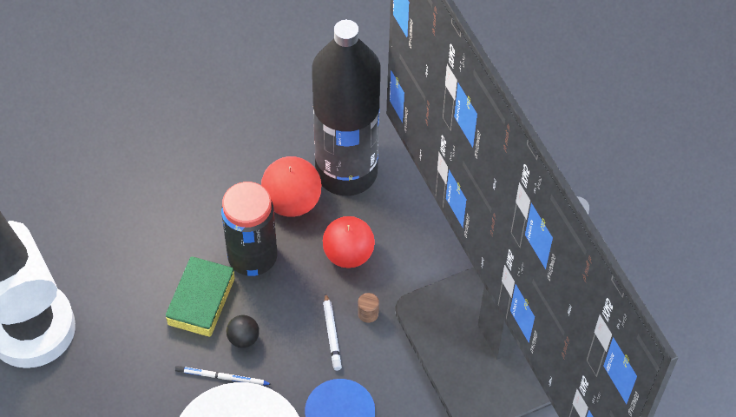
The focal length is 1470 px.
### The cylinder at 368,307: more than 1 metre from the lens or not?
1) No 2) Yes
2

### The monitor at 510,247: more than 3 metres from the lens or not?
1) No 2) Yes
1

### The bottle at 346,112: more than 1 metre from the lens or not?
1) Yes 2) No
1

### The pencil at 331,334: more than 5 metres from the lens or not?
1) No 2) Yes
1

### Pixel 30,359: more than 3.8 metres from the lens or not?
1) No 2) Yes
1

### Pixel 708,44: more than 1.2 metres from the lens or not?
1) No 2) Yes
2

### Q: distance between the monitor at 510,247 and the bottle at 346,112?
1) 0.16 metres 2) 0.23 metres 3) 0.34 metres
3

